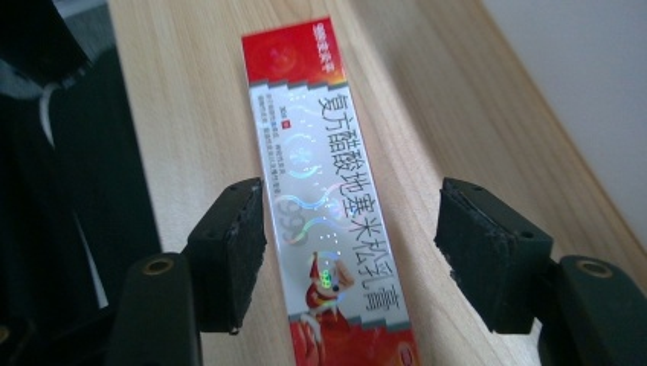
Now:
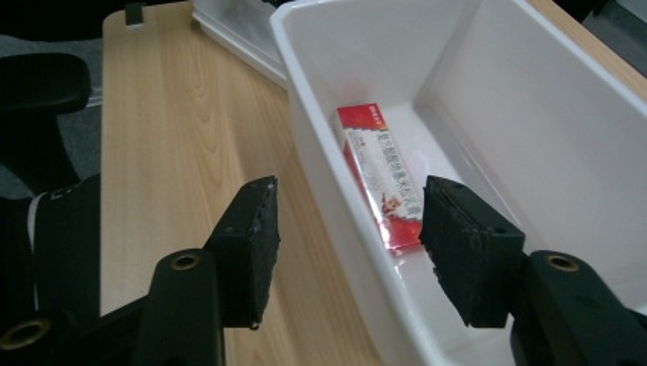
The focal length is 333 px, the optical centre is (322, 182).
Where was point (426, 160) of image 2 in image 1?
out of view
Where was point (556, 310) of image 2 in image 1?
on the gripper
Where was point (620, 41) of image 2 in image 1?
out of view
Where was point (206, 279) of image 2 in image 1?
on the gripper
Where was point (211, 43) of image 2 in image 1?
out of view
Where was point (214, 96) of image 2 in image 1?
out of view
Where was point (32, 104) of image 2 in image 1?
out of view
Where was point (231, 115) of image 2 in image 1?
out of view
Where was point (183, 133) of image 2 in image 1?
out of view
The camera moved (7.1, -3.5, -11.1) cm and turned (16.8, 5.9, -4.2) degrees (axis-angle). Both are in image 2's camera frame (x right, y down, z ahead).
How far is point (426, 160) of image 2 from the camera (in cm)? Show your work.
Match in image 1: out of view, so can't triangulate
Depth ≈ 31.1 cm
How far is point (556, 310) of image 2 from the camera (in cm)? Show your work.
Match in image 1: it moves with the camera, so can't triangulate
Depth ≈ 5.6 cm
